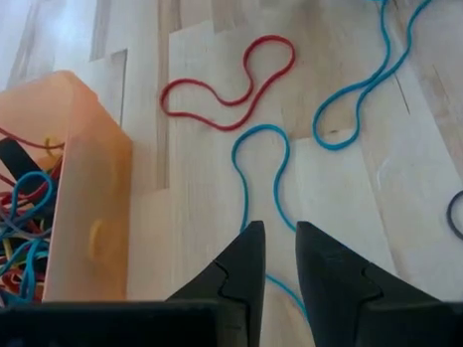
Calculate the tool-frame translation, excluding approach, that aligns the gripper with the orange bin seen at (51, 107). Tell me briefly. It's 15.3 cm to the left and 2.5 cm up.
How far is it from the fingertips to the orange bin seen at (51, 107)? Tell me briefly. Around 20.5 cm, I'd say.
